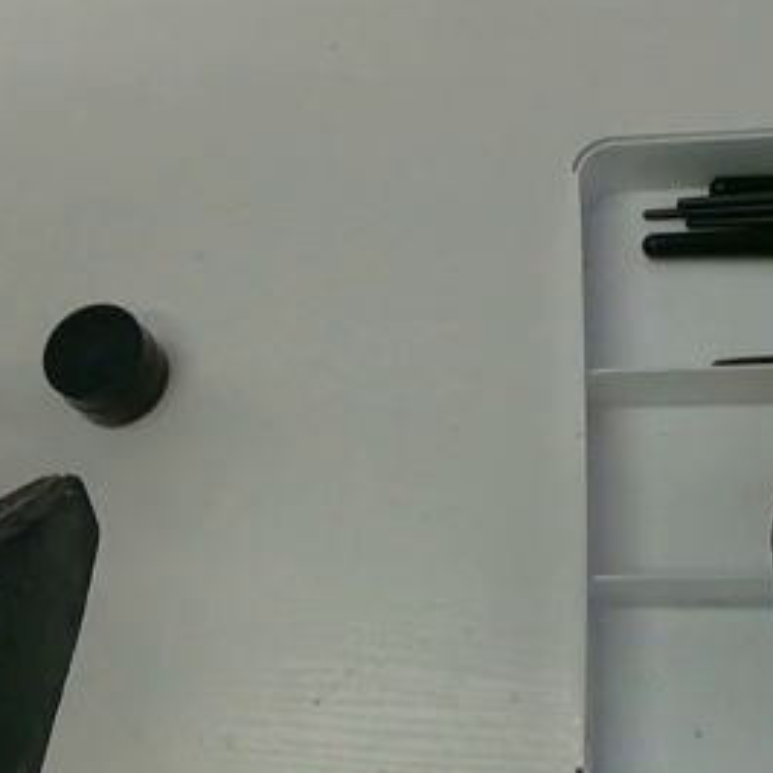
**Which direction, right or left, would a robot push the dark cap at (108,370) to get it to the white tray at (698,722)?
1: left
2: right**
2

**I'm curious, is the dark cap at (108,370) wider than 3 cm?
1: No
2: Yes**
2

**To reach the white tray at (698,722), which vertical direction in the picture must the dark cap at (108,370) travel?
1: up
2: down**
2

